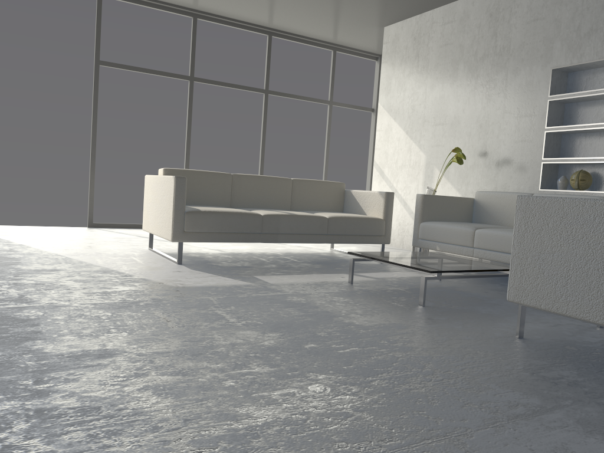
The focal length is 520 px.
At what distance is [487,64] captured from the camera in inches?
188

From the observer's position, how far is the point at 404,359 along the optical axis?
1.79 meters

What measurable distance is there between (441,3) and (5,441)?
17.4 ft

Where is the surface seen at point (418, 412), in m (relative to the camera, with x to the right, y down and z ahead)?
(0.30, 0.48, 1.36)

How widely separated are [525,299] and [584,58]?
109 inches

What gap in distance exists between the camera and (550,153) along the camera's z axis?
14.1 feet

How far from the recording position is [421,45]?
18.1 ft

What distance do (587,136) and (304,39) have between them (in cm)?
376

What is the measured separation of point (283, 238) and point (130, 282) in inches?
53.9

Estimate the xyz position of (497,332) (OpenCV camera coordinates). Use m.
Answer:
(0.84, 0.46, 2.25)

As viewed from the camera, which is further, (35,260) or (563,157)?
(563,157)

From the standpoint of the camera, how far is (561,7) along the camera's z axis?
4156 mm

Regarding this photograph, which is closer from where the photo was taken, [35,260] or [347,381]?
[347,381]

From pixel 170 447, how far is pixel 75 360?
0.63 meters

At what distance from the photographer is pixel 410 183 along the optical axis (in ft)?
18.4

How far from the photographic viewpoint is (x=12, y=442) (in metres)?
1.07

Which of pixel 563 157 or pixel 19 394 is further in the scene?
pixel 563 157

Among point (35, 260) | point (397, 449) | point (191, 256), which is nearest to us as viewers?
point (397, 449)

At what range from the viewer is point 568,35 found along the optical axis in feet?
13.4

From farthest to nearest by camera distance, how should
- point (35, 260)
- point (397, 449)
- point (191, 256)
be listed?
point (191, 256)
point (35, 260)
point (397, 449)

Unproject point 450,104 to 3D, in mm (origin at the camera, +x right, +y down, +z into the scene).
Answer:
(1459, -1198, 5145)

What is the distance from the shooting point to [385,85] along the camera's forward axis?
6.01 meters

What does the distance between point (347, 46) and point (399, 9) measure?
1588 millimetres
